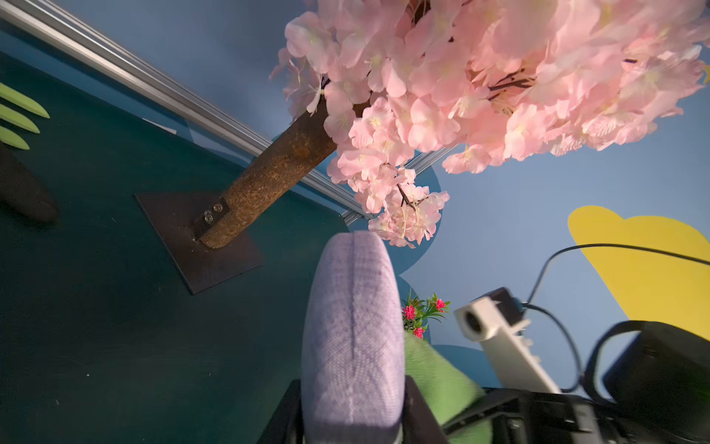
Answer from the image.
**Compare the depth of the spot at (416, 84) and the spot at (397, 363); which is closer to the camera?**
the spot at (397, 363)

**Which has the larger depth value, the spot at (196, 324) or the case seen at (353, 338)?**
Farther: the spot at (196, 324)

**Who's closer to the camera, the spot at (116, 152) or the spot at (417, 288)?**
The spot at (116, 152) is nearer the lens.

**Q: distance between the case seen at (353, 338) and the spot at (557, 404)?**
My estimate is 20.0 centimetres.

**whether the spot at (419, 290) is farther from the viewer than the spot at (557, 404)
Reply YES or NO.**
YES

**Can you estimate how far the spot at (196, 324) is from the spot at (419, 290)?**
I'd say 56.8 centimetres.

**Taking depth into account, what's the distance between the spot at (416, 84) and the spot at (116, 152)?**
I'd say 37.1 centimetres.

